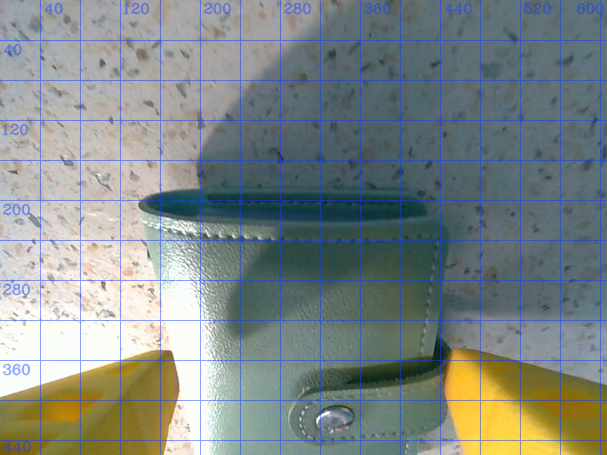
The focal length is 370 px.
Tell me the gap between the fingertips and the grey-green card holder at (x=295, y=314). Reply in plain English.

Around 1.7 centimeters, I'd say.

